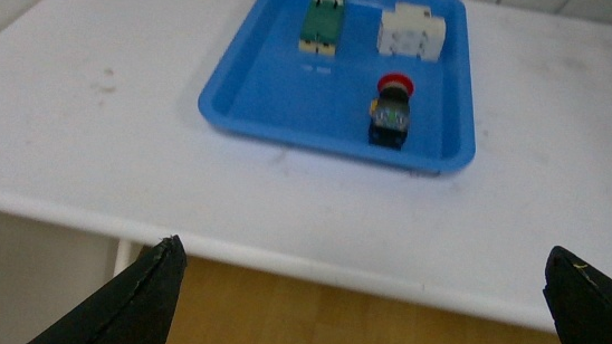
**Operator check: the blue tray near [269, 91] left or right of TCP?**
left

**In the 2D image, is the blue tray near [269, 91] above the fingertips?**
yes

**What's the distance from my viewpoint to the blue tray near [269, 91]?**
47.9 centimeters

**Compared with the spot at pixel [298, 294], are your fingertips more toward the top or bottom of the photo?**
top

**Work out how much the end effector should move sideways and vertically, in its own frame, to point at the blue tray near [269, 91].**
left 6.0 centimeters and down 11.7 centimeters

